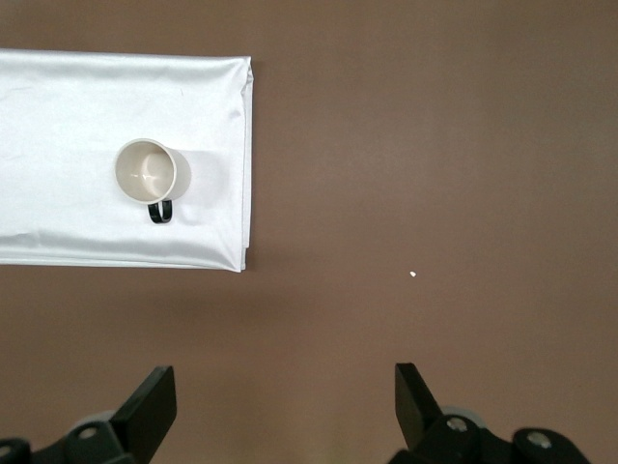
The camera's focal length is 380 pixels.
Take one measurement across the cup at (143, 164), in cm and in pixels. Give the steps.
Physical span ~ 10.9 cm
Edges: (124, 145), (177, 198)
Span in the image = sqrt((177 - 124)**2 + (198 - 145)**2) = 75 px
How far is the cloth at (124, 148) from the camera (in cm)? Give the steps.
Physical span ~ 34.4 cm
Edges: (121, 265), (127, 55)
Span in the image = sqrt((127 - 121)**2 + (265 - 55)**2) = 210 px
Distance = focal length * physical span / span in the image = 380 * 34.4 / 210 = 62.2 cm
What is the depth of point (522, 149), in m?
0.614
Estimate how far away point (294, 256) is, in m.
0.633
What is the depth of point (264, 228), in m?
0.629
